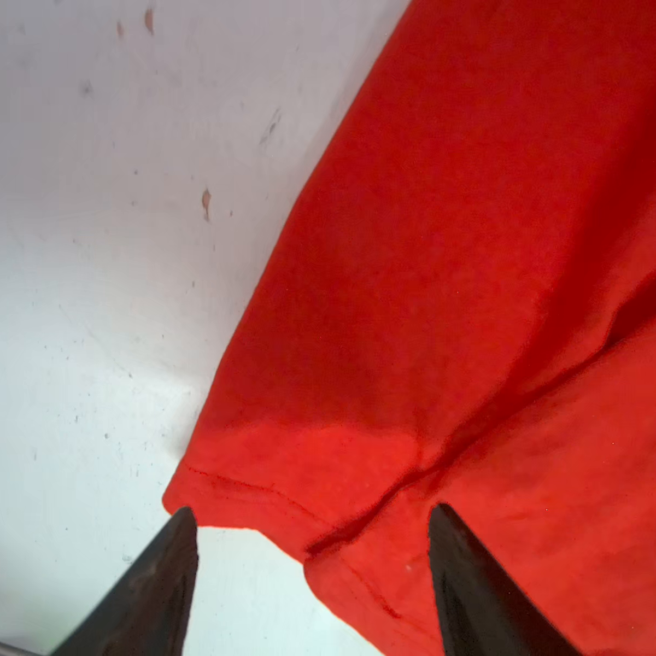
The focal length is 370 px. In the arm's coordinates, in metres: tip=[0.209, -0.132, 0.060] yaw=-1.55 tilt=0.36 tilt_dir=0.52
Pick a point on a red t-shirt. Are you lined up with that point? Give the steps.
Red t-shirt: pixel (531, 338)
Spot straight below the gripper: (324, 439)
Error right in the image ≈ 0.068 m
Error up in the image ≈ 0.042 m
Image right, in the arm's axes = (cos(yaw), sin(yaw)) = (cos(-1.55), sin(-1.55)) = (0.021, -1.000)
Image up, in the arm's axes = (-sin(yaw), cos(yaw)) = (1.000, 0.021)
Move = error right × image right + error up × image up = 0.068 × (0.021, -1.000) + 0.042 × (1.000, 0.021) = (0.043, -0.067) m
New position = tip + move = (0.209, -0.132) + (0.043, -0.067) = (0.252, -0.199) m
Distance to move = √(0.043² + (-0.067)²) = 0.080 m
Lined up (within 0.02 m)? 0.080 ≥ 0.02, so no
